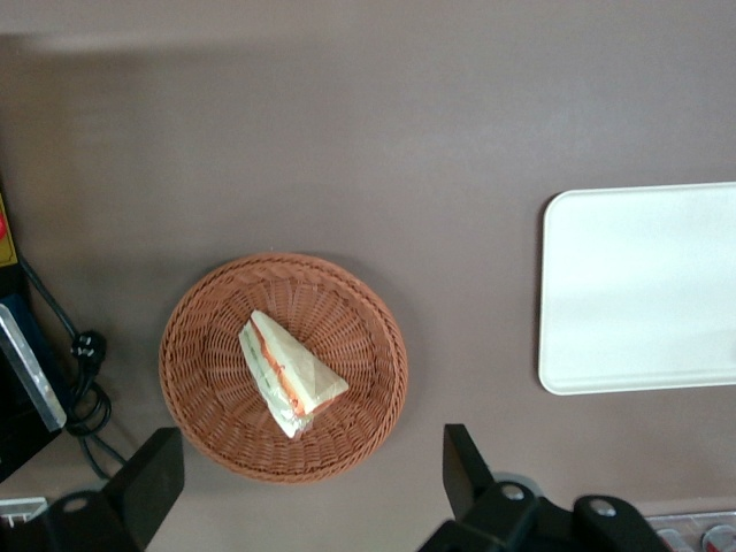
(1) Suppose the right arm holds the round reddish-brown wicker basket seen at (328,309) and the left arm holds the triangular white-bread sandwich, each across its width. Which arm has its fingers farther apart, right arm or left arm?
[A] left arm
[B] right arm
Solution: [B] right arm
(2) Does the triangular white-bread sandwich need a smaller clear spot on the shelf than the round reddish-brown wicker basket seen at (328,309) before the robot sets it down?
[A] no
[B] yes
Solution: [B] yes
